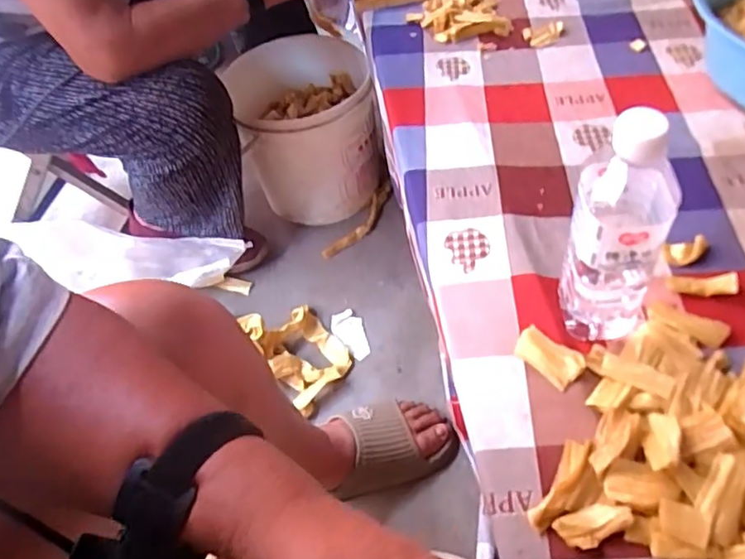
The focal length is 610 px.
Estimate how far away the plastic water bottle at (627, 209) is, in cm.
44.9
